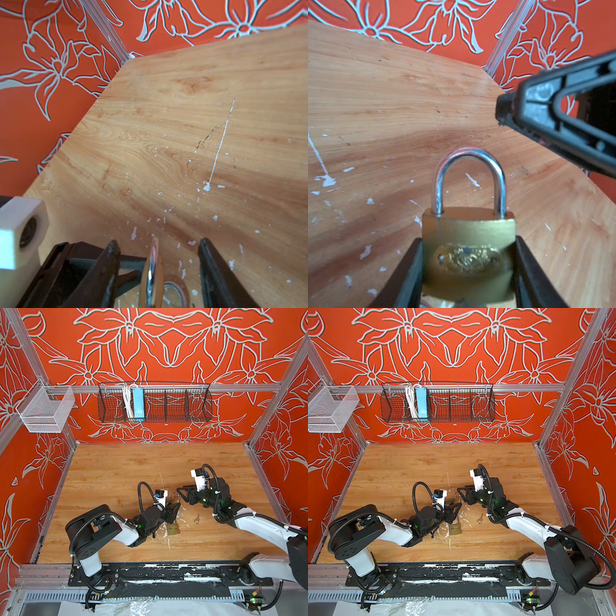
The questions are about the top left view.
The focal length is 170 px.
Is the gripper pointing at the shackle near (x=152, y=267) tightly enough, meaning within 0.34 in? (yes/no)
no

